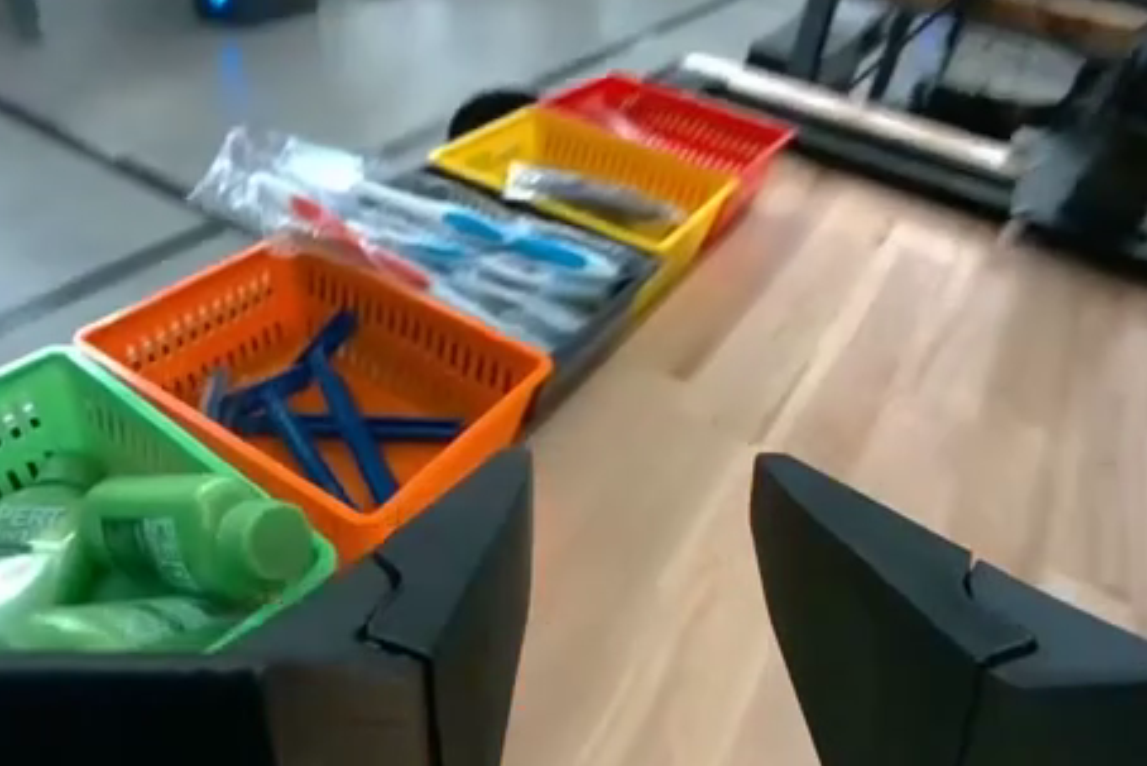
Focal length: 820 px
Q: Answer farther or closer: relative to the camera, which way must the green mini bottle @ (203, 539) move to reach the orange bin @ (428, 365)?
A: farther
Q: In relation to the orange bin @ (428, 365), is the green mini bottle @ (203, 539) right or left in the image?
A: left
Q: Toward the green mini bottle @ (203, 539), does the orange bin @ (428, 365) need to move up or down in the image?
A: down
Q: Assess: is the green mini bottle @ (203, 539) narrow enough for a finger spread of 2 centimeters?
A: nope
